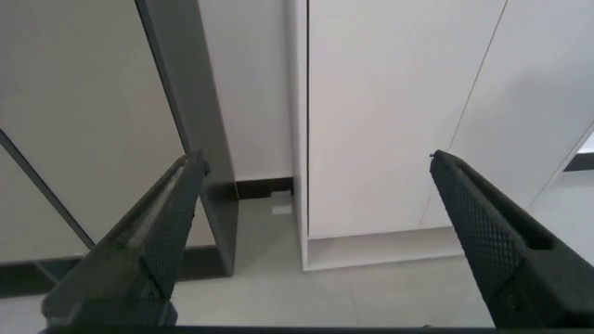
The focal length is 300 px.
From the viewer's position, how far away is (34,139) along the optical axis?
1.587ft

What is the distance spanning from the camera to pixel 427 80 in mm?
486

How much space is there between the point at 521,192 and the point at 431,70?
17.93 inches

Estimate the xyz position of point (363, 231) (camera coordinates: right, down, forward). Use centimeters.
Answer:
(16.6, 14.5, 75.2)

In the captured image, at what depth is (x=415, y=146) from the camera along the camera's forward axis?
0.577 meters

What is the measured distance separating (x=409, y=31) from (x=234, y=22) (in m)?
0.422

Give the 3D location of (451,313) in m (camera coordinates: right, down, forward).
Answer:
(0.369, 0.333, 0.717)

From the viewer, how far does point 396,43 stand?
0.439 meters

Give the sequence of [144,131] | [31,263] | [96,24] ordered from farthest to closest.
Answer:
[31,263]
[144,131]
[96,24]

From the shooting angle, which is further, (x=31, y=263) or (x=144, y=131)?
(x=31, y=263)

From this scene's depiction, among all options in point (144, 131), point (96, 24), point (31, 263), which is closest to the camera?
point (96, 24)

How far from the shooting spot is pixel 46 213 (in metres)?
0.596

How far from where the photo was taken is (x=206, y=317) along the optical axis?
2.351 ft

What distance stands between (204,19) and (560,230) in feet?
3.643

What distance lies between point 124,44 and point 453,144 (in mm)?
576

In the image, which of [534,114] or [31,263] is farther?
[31,263]

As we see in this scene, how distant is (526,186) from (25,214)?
1.082m

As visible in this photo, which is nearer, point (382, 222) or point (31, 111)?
point (31, 111)

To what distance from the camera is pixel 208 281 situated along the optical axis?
784mm

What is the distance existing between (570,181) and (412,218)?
0.690m

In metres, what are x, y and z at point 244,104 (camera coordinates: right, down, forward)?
(-0.141, -0.187, 0.826)

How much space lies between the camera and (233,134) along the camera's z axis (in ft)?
2.907

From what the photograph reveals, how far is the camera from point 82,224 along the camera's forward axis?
626 millimetres
